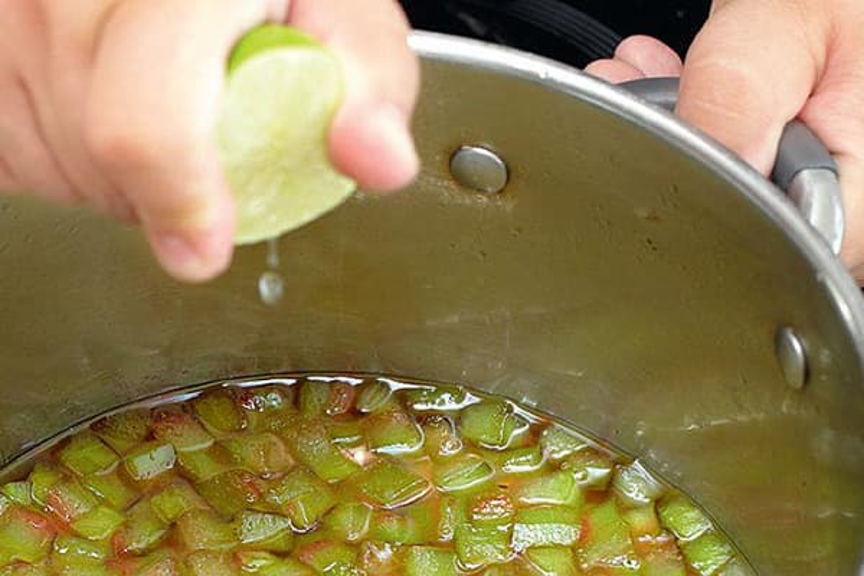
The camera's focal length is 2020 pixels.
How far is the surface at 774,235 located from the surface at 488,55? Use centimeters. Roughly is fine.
9cm

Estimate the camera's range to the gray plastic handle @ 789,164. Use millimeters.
511mm

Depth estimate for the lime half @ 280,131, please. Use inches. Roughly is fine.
16in

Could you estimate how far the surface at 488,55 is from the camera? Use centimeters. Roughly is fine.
52cm

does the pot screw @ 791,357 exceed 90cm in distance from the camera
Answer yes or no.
no

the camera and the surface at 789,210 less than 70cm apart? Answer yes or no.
yes

